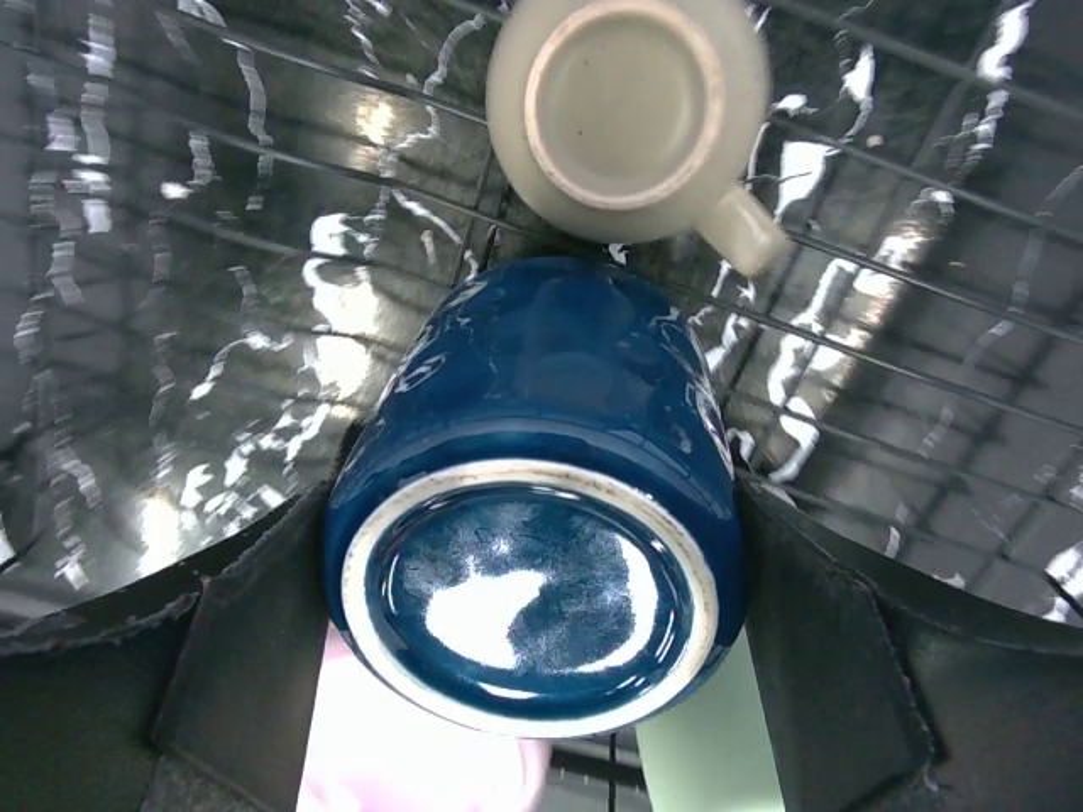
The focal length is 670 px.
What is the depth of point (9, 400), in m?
0.271
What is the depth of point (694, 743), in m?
0.160
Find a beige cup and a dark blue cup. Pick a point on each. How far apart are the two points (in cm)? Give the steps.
Beige cup: at (626, 105), depth: about 13.3 cm
Dark blue cup: at (535, 562), depth: about 12.0 cm
Difference across the image: about 9.1 cm
Depth difference = 13.3 - 12.0 = 1.3 cm
Distance = sqrt(difference across the image^2 + depth difference^2) = sqrt(9.1^2 + 1.3^2) = 9.2 cm
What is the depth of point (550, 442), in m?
0.106
